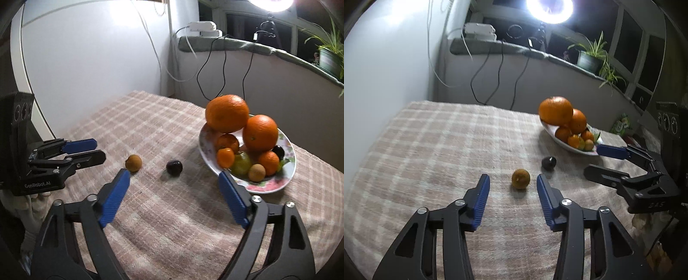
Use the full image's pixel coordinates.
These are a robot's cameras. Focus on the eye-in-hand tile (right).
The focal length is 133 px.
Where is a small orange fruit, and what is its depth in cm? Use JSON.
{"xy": [520, 182], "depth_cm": 16.6}
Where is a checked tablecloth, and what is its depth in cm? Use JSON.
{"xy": [434, 150], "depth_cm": 18.7}
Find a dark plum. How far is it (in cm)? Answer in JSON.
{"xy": [549, 163], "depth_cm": 20.9}
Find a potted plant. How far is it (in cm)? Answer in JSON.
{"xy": [591, 58], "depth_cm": 54.4}
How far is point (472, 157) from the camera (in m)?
0.200
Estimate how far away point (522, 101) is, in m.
0.638
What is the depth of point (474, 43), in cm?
42.3
